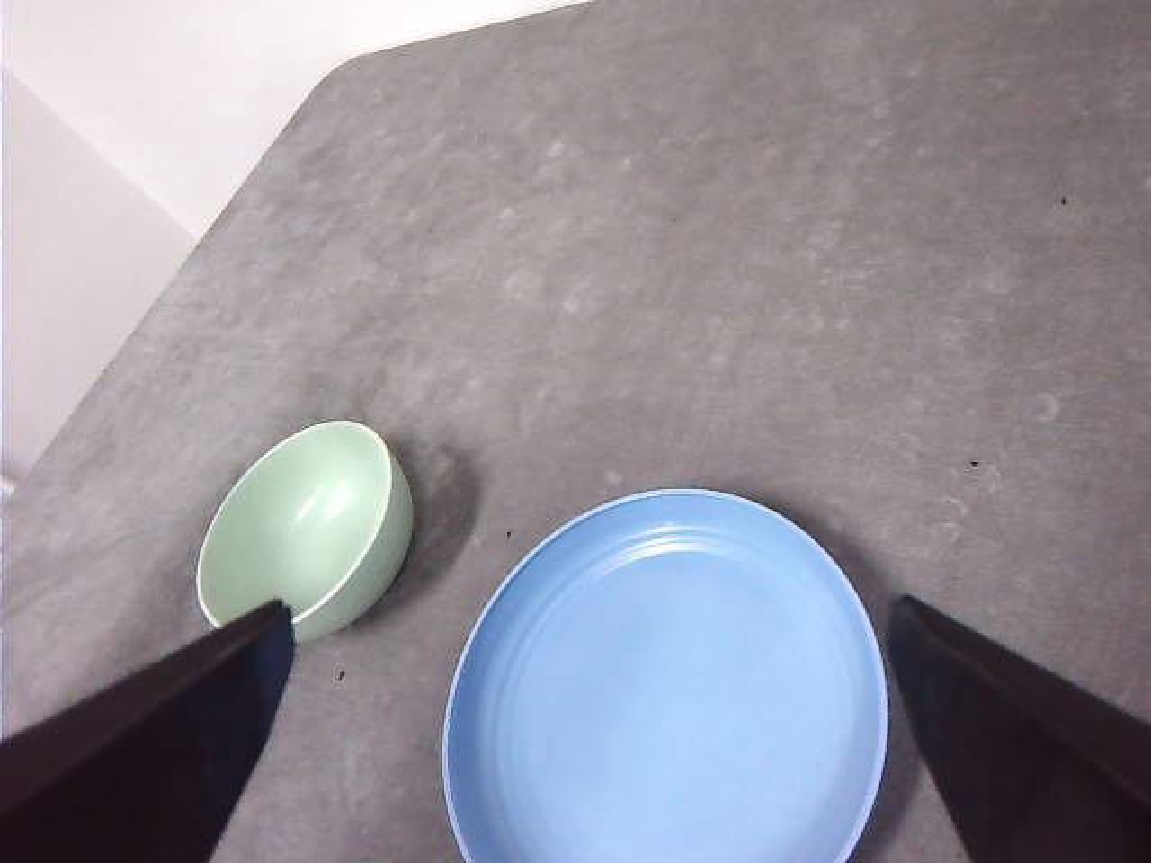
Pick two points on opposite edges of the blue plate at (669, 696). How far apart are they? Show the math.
Real span ≈ 19.2 cm
Edge pixels: (455, 676), (883, 676)
Span in pixels = 883 - 455 = 428 px
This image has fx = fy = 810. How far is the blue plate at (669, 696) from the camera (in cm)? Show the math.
Distance from the camera = focal length × real span / span in pixels = 810 × 19.2 / 428 = 36.3 cm
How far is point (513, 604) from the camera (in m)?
0.400
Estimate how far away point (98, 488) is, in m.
0.675
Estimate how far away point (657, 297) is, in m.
0.504
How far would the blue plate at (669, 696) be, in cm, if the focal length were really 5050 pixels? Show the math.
Distance from the camera = focal length × real span / span in pixels = 5050 × 19.2 / 428 = 226.5 cm
